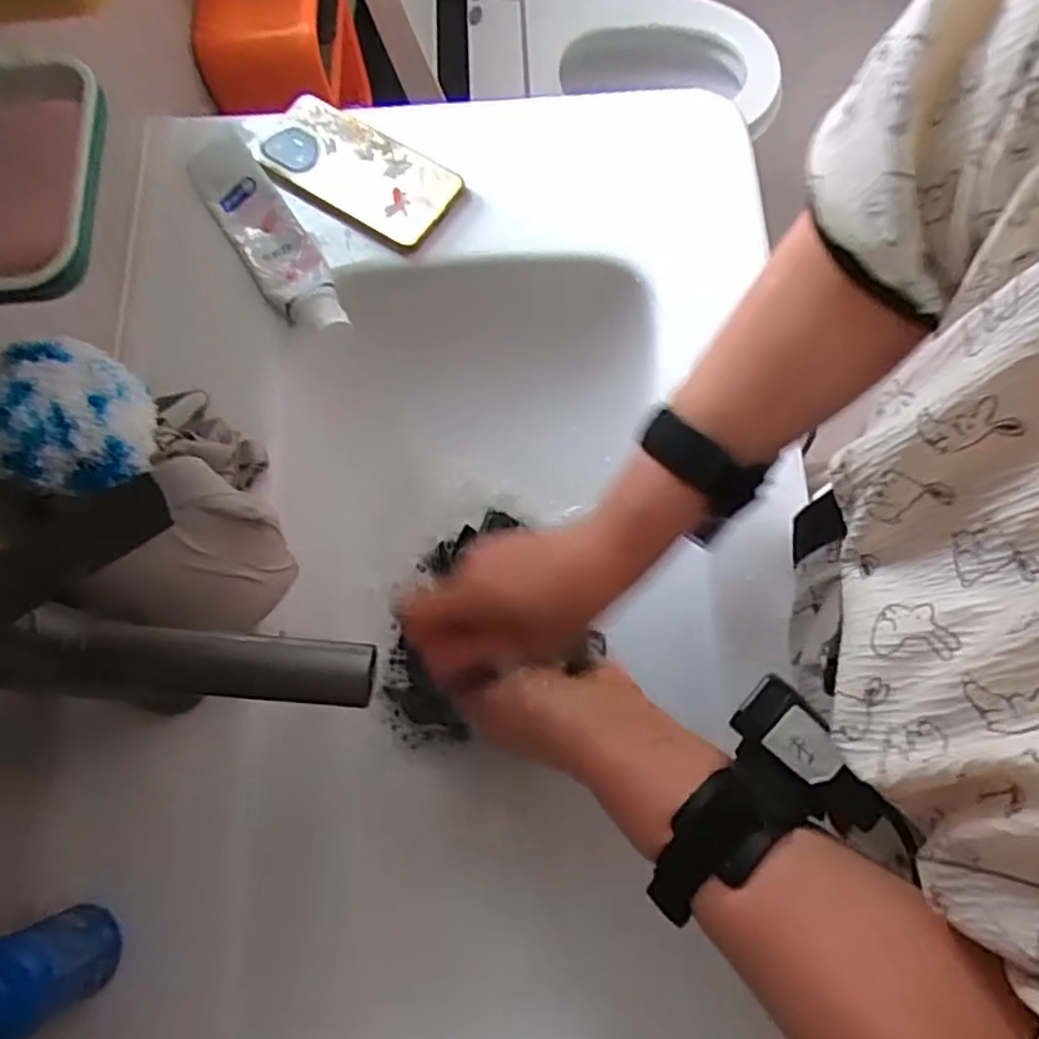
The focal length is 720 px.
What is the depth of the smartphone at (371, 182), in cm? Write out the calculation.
Opposite edges: (277, 124), (443, 218)
Real size parallel to the image plane ~ 14.6 cm
Apparent size = sqrt((443 - 277)**2 + (218 - 124)**2) = 191 px
Distance from the camera = focal length * real size / apparent size = 720 * 14.6 / 191 = 55.0 cm
